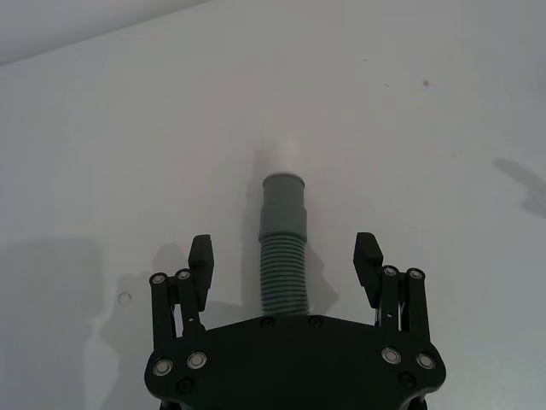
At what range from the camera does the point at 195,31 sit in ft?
0.946

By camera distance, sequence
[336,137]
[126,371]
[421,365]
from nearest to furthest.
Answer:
[421,365] → [126,371] → [336,137]

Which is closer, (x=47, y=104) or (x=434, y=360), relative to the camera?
(x=434, y=360)

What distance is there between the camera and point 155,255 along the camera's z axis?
0.205 meters

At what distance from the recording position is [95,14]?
28.4 cm

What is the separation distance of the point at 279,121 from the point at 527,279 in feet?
0.635

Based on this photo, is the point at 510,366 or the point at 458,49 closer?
the point at 510,366

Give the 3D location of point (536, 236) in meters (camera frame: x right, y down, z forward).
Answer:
(0.175, 0.020, 0.221)

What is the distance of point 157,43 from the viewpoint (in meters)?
0.281

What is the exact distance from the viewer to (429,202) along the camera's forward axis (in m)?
0.226

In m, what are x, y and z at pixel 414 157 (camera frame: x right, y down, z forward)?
(0.102, -0.035, 0.241)

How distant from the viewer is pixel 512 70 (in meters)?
0.287

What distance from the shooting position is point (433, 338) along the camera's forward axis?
0.618 feet

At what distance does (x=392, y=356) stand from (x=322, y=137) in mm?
168

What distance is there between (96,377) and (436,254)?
0.208 meters

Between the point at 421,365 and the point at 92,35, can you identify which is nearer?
the point at 421,365

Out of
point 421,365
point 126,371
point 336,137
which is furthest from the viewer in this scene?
point 336,137

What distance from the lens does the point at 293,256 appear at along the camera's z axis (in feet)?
0.529

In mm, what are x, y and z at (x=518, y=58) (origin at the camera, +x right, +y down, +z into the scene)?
(217, -130, 293)

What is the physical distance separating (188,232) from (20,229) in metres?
0.103

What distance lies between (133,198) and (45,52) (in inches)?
6.59

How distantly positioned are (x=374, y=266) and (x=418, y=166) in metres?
0.116

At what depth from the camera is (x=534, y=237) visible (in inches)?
8.66
